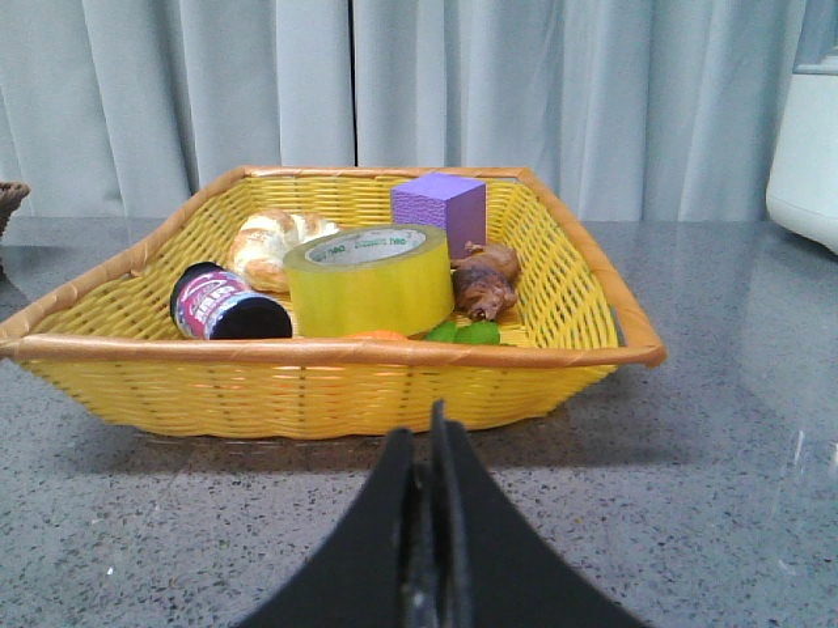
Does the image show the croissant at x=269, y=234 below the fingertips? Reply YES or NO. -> NO
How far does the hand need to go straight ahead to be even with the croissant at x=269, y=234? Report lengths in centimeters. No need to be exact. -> 38 centimeters
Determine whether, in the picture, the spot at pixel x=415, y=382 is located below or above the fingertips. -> above
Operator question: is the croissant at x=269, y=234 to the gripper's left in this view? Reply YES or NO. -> YES
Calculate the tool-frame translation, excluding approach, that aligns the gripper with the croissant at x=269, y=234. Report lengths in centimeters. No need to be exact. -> left 12 centimeters, then down 6 centimeters
